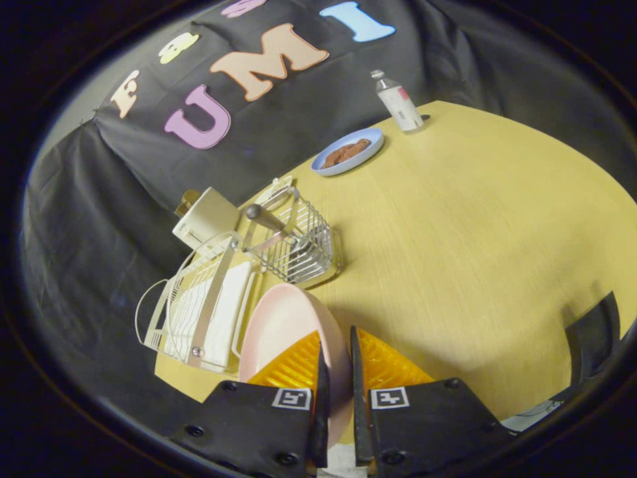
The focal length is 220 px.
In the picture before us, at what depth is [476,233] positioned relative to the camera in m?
0.177

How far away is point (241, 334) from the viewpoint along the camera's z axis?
0.932 feet

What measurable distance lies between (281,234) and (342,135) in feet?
2.295

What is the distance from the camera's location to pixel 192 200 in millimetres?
611

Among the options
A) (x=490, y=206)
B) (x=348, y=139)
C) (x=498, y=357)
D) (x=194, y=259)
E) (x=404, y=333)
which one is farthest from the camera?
(x=194, y=259)

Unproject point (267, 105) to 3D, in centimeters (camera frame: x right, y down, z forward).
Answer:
(-20.8, -56.9, 64.7)

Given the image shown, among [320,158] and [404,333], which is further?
[320,158]

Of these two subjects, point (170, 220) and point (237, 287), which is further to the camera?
point (170, 220)

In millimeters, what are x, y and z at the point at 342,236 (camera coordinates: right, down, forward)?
(34, -4, 303)

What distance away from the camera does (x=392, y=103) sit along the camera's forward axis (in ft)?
1.145

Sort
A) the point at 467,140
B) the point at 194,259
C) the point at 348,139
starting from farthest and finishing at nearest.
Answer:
the point at 194,259
the point at 348,139
the point at 467,140

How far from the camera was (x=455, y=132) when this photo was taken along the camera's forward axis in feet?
1.020

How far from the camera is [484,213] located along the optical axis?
0.597 ft

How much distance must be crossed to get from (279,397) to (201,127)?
1.017 meters

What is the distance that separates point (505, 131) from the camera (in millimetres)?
227

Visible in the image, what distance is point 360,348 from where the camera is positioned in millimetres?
110

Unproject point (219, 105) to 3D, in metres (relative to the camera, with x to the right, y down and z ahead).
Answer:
(-0.417, -0.607, 0.633)

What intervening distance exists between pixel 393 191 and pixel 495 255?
0.190 meters

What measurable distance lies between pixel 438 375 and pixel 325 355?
102 millimetres

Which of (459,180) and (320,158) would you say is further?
(320,158)

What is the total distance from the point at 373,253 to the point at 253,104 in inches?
31.15

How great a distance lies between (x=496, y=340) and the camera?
10.4 centimetres

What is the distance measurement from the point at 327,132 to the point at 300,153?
0.147 m
